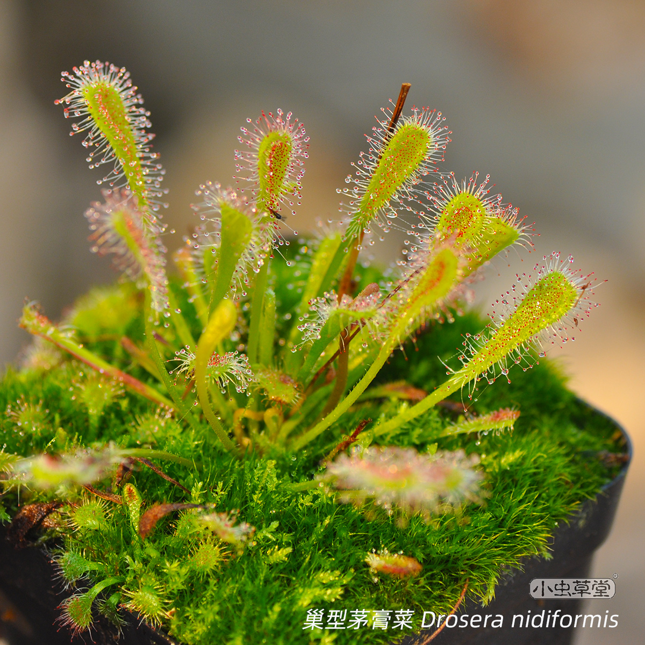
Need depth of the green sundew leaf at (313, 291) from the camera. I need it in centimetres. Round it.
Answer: About 13 centimetres
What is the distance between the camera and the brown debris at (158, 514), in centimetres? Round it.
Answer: About 10 centimetres
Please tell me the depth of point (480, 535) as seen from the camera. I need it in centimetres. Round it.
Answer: About 11 centimetres
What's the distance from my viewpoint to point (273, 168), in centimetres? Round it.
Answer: About 11 centimetres
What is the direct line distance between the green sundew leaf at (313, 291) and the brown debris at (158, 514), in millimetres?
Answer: About 40 millimetres
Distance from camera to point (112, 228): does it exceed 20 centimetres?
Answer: No
